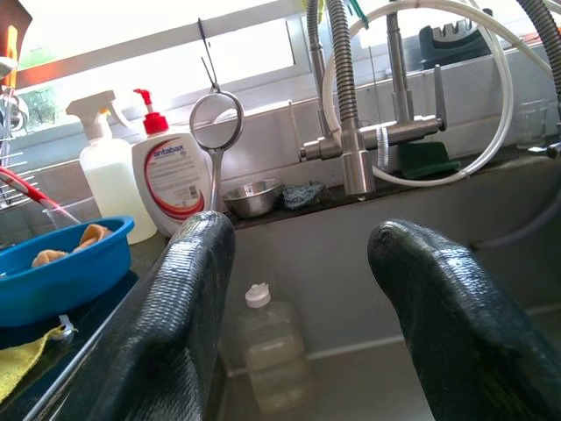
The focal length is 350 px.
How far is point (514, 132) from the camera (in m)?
0.474
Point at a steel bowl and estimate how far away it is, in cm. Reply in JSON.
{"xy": [250, 201], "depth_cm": 45.9}
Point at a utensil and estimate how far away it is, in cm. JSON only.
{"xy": [12, 180], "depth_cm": 43.3}
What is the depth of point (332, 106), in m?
0.433
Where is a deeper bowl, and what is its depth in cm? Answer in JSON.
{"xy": [39, 293], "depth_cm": 29.9}
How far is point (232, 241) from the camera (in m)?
0.101
